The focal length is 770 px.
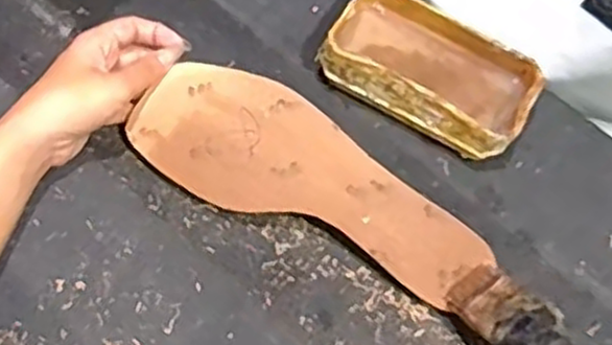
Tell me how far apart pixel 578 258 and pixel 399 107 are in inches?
5.49

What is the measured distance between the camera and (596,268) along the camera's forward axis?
497 millimetres

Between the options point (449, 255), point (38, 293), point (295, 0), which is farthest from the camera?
point (295, 0)

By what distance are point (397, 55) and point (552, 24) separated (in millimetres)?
185

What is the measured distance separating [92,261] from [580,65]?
41.6 cm

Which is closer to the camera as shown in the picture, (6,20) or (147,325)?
(147,325)

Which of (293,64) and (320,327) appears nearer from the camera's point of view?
(320,327)

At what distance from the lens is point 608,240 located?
19.80 inches

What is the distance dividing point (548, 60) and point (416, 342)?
0.944 ft

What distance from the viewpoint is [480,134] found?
0.48 metres

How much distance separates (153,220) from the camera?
0.47 m

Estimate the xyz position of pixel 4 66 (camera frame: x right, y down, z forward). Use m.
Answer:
(-0.202, -0.071, 0.495)

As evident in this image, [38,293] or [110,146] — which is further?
[110,146]

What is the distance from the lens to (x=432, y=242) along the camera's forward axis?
0.48 m

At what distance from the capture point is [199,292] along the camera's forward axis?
0.45 m

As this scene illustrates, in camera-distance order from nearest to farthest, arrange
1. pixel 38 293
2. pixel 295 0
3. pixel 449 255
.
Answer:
pixel 38 293
pixel 449 255
pixel 295 0

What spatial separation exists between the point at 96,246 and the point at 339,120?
0.18m

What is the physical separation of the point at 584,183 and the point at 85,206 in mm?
310

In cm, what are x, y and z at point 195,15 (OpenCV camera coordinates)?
(-7.7, -11.0, 53.1)

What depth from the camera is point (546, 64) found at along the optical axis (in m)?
0.66

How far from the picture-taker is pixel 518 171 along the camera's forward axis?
50.9 cm

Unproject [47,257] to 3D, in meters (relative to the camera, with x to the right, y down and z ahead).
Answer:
(-0.153, 0.051, 0.445)

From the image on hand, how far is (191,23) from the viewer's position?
53.1 cm
